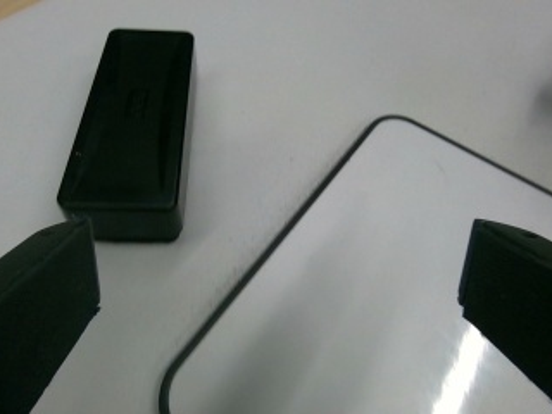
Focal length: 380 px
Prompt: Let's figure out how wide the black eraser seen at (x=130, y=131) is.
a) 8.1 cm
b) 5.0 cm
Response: b)

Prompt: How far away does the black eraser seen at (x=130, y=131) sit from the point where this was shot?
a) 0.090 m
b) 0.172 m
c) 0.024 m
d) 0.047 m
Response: b)

